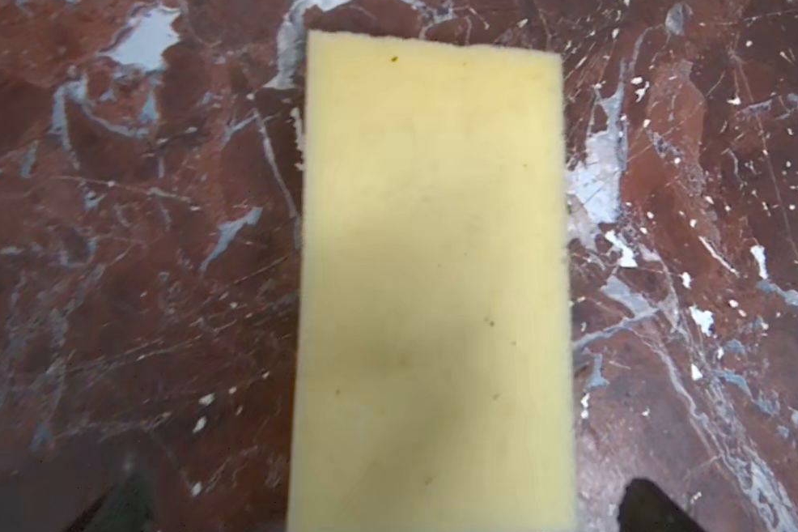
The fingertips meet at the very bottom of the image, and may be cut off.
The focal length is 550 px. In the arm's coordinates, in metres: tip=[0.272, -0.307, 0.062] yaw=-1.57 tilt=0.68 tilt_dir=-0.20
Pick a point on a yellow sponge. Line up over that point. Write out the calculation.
Yellow sponge: pixel (433, 290)
Where the gripper would land: (355, 466)
Offset right in the image: about 0.020 m
Offset up in the image: about 0.038 m
Image right, in the arm's axes = (cos(yaw), sin(yaw)) = (cos(-1.57), sin(-1.57)) = (0.001, -1.000)
Image up, in the arm's axes = (-sin(yaw), cos(yaw)) = (1.000, 0.001)
Move = offset right * image right + offset up * image up = 0.020 * (0.001, -1.000) + 0.038 * (1.000, 0.001) = (0.038, -0.020) m
Target = tip + move = (0.272, -0.307) + (0.038, -0.020) = (0.310, -0.327) m
Distance to move = sqrt(0.038^2 + (-0.020)^2) = 0.043 m
Lined up before the move (within 0.02 m)? 0.043 >= 0.02, so no
